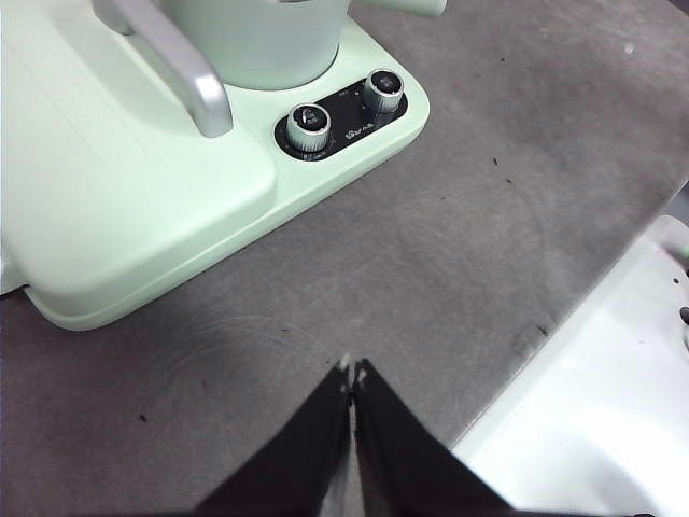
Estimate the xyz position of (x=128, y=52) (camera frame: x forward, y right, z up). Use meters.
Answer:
(0.346, -0.157, 0.145)

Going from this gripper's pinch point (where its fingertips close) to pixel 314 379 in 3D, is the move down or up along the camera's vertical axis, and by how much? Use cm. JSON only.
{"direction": "down", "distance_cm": 5.9}

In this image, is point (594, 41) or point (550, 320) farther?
point (594, 41)

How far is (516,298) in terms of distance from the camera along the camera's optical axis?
43.1 cm

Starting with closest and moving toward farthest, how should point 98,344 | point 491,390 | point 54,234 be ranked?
1. point 54,234
2. point 98,344
3. point 491,390

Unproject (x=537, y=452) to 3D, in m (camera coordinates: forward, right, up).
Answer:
(0.366, 0.138, -0.144)

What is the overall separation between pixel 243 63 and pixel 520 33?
1.349ft

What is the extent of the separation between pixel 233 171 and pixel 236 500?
275mm

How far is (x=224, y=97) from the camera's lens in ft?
1.029

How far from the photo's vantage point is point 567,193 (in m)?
0.510

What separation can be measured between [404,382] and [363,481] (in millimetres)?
261

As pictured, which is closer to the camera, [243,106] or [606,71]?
[243,106]

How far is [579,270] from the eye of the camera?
0.462 metres

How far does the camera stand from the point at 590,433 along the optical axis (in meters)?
0.381

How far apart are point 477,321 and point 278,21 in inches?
10.97

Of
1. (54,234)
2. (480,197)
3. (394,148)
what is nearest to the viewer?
(54,234)

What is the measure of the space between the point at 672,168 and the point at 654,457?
1.131 feet

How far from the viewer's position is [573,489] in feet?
1.173

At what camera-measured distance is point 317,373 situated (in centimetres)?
36.1

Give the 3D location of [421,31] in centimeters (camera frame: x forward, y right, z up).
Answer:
(58.2, 8.2, 27.0)

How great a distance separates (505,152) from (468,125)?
0.048 m

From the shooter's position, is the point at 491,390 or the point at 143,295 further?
the point at 491,390

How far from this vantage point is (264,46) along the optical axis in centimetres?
36.5

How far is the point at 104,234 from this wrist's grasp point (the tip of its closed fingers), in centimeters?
21.7

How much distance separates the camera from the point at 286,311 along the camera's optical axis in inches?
14.88

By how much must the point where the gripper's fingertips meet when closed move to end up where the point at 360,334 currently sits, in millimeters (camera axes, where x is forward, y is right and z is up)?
(259, 5, -29)

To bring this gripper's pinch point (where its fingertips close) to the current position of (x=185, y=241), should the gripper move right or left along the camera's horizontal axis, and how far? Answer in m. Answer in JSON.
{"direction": "left", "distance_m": 0.103}
